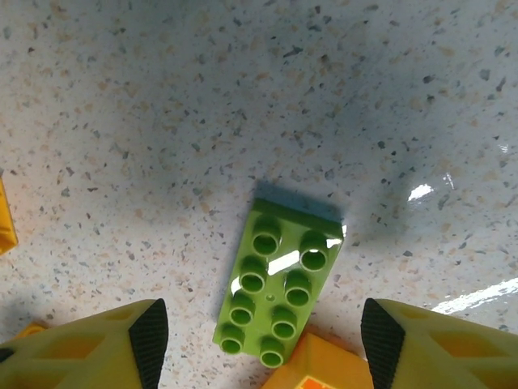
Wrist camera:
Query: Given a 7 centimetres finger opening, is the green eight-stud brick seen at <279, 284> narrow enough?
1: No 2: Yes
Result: 2
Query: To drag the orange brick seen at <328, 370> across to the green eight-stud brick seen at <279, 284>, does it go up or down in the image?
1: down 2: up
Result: 2
